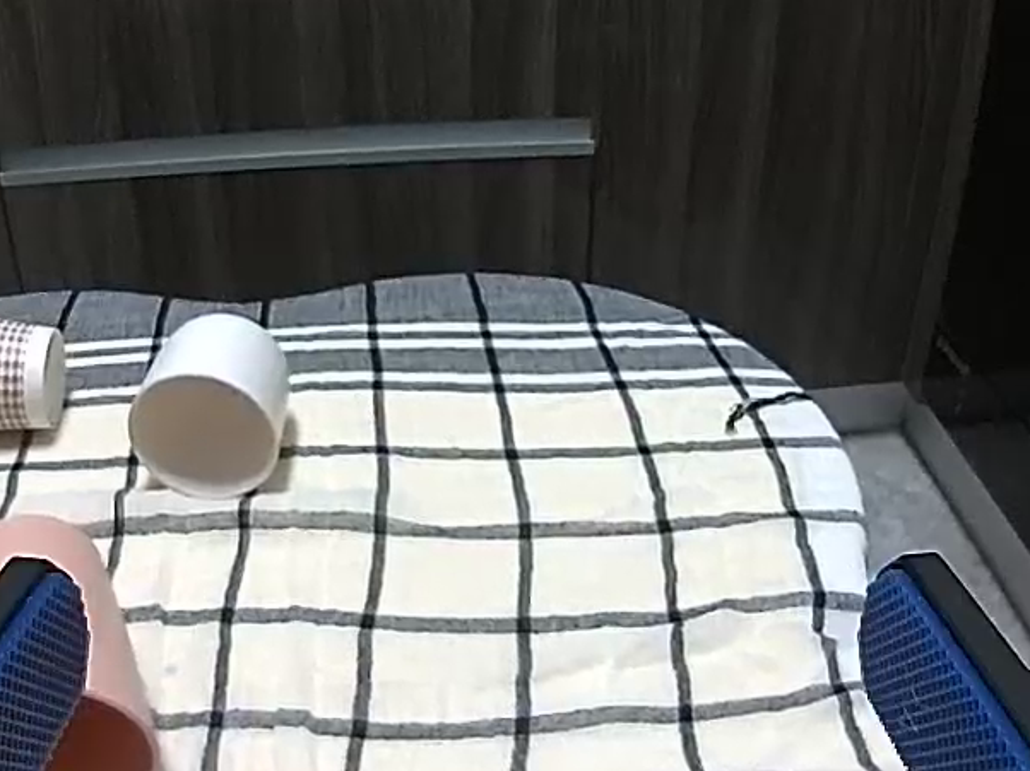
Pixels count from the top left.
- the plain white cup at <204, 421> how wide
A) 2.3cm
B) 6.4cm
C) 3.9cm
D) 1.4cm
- B
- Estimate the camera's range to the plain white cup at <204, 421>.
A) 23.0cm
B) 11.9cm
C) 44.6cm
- C
